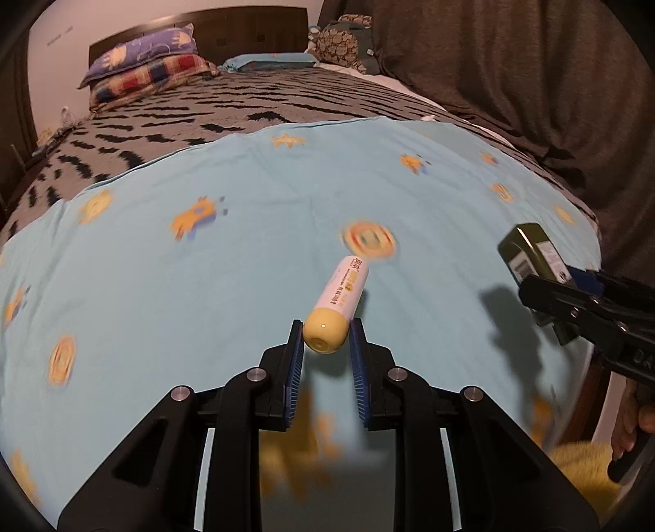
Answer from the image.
Question: Which of these two is further from the camera: the spot at pixel (299,196), the spot at pixel (305,138)?
A. the spot at pixel (305,138)
B. the spot at pixel (299,196)
Answer: A

Question: At what distance from the camera does the spot at pixel (260,278) appear?
A. 833 mm
B. 177 mm
C. 1809 mm
D. 384 mm
Answer: B

Question: Which is nearer to the camera, would you say: the spot at pixel (507,301) or the spot at pixel (300,83)?
A. the spot at pixel (300,83)
B. the spot at pixel (507,301)
Answer: B

Question: Need depth of the spot at pixel (213,400) from the camera.
A. 109 mm
B. 173 mm
C. 69 mm
Answer: C

Question: Distance of the spot at pixel (172,308) from camera < 400 mm?
A. Yes
B. No
Answer: A

